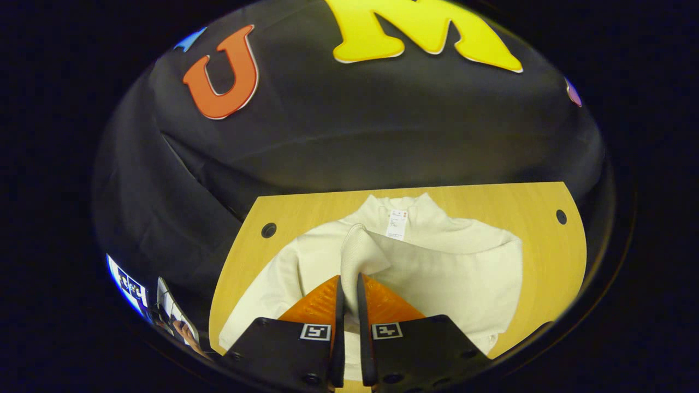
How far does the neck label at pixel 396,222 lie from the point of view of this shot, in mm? I'd estimate 378 mm.
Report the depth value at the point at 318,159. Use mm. Estimated at 441 mm.
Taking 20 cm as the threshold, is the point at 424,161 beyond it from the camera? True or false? true
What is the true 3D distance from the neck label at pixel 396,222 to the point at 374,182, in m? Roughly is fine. My estimate is 0.16 m.
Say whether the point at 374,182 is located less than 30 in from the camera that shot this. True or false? true
